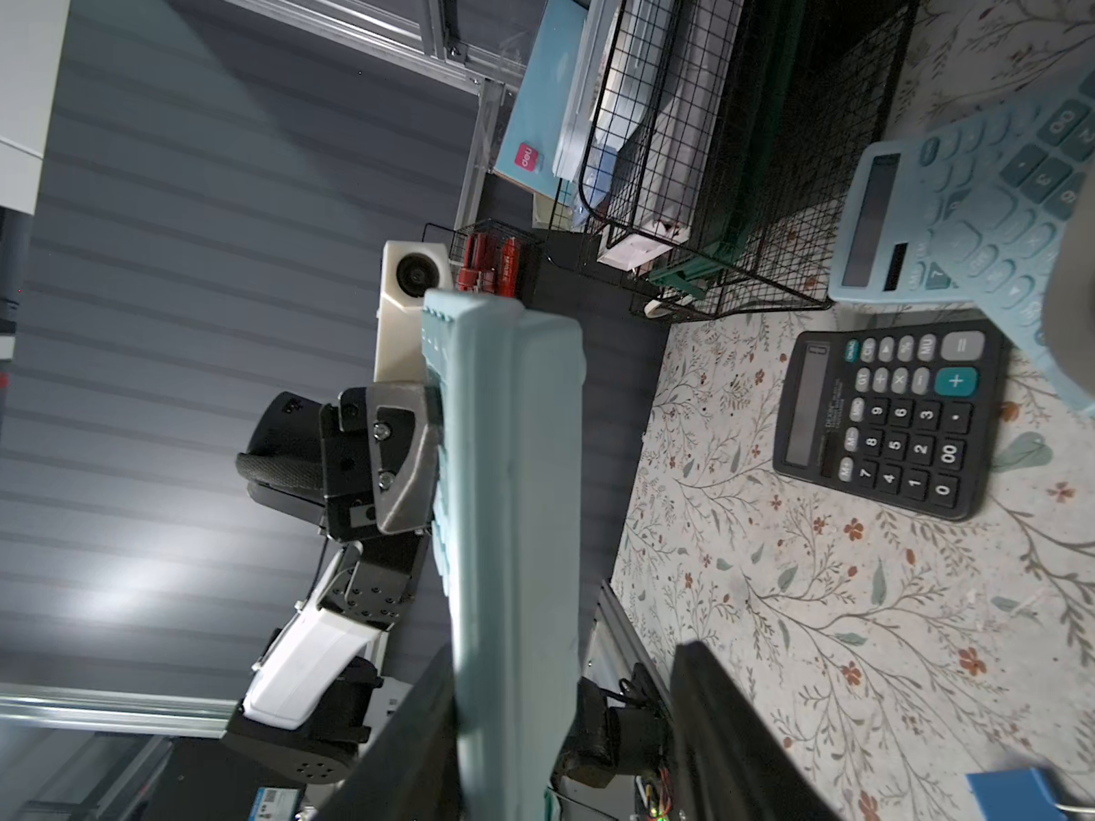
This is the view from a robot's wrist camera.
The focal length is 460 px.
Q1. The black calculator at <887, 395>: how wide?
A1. 0.148 meters

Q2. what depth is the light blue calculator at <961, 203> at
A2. 0.302 meters

